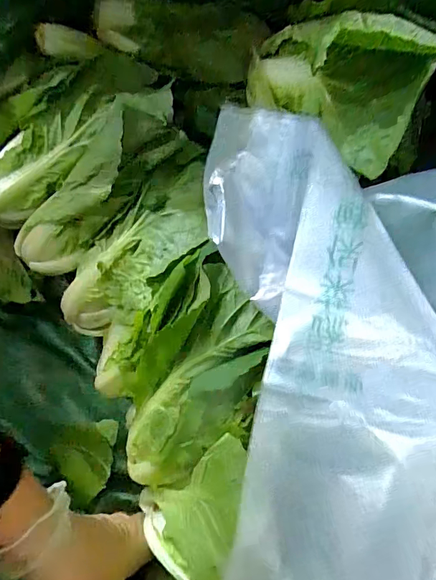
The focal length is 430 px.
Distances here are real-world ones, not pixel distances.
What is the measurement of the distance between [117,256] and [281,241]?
16.8cm

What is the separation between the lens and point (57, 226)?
1.404 feet

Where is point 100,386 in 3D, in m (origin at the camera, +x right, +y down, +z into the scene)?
(-0.109, 0.089, 0.396)

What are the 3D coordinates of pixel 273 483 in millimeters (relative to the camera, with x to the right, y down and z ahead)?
(32, 113, 250)

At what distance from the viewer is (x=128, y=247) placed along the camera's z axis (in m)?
0.400

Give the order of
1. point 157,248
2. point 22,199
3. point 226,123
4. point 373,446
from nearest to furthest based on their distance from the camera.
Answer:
point 373,446 < point 226,123 < point 157,248 < point 22,199

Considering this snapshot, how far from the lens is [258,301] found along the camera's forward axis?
31.7 cm

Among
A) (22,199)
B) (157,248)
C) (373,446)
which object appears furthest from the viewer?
(22,199)

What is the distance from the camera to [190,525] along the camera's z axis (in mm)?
315

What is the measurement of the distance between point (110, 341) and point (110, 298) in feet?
0.138

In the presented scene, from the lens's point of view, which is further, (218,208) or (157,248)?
(157,248)

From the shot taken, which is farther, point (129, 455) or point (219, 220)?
point (129, 455)

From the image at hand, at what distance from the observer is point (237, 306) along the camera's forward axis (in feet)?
1.077

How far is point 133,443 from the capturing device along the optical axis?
1.240 ft

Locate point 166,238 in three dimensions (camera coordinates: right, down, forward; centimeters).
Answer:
(-4.5, -4.5, 37.5)

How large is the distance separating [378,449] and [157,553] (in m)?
0.218

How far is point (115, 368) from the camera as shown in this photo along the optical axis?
0.387m

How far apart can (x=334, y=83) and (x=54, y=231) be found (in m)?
0.293

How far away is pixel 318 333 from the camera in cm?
24.8

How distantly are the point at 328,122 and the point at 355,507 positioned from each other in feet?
0.988

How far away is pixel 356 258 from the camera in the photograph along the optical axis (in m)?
0.251

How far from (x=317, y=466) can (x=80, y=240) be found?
30.2 cm
